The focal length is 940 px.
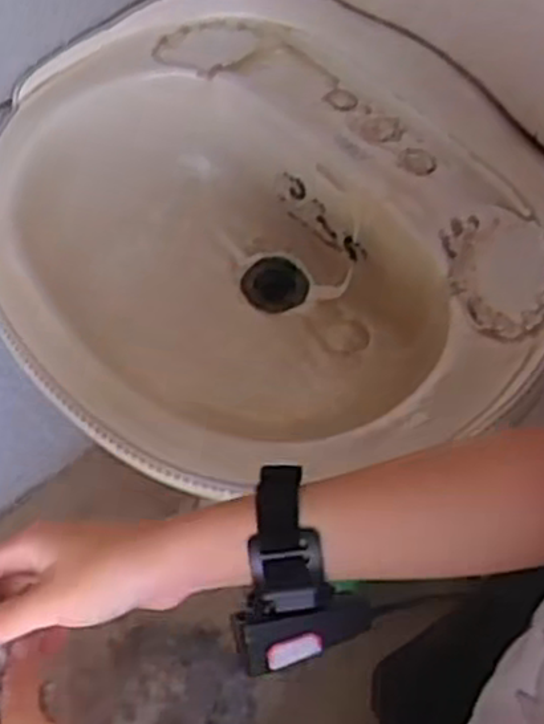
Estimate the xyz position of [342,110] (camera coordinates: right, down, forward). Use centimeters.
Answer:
(6.7, -23.8, 88.6)

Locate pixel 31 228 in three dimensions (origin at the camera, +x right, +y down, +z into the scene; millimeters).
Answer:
(-247, -137, 944)

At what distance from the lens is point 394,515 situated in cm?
47.0

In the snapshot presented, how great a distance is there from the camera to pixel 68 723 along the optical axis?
1287mm

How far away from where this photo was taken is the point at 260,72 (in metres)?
0.908

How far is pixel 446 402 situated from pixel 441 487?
9.54 inches

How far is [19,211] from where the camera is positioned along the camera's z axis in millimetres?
938

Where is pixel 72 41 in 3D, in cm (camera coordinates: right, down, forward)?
(-20.2, -32.5, 92.5)

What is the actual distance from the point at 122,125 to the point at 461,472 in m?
0.591

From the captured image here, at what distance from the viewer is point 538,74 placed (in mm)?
791

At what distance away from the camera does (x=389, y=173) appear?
83.4cm

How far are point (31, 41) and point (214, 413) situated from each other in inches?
16.08

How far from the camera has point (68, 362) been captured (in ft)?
2.494

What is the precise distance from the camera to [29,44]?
2.924 ft

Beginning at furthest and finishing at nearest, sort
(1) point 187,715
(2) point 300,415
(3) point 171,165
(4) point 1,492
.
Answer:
(4) point 1,492 → (1) point 187,715 → (3) point 171,165 → (2) point 300,415

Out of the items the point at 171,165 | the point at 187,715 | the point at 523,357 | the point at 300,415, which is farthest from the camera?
the point at 187,715

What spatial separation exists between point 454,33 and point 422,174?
142 mm

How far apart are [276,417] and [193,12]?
1.425ft

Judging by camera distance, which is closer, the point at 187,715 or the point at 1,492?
the point at 187,715

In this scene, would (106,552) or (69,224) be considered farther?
(69,224)

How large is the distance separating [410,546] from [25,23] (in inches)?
25.80

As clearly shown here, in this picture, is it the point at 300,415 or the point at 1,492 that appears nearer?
the point at 300,415

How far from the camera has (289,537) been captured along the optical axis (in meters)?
0.464
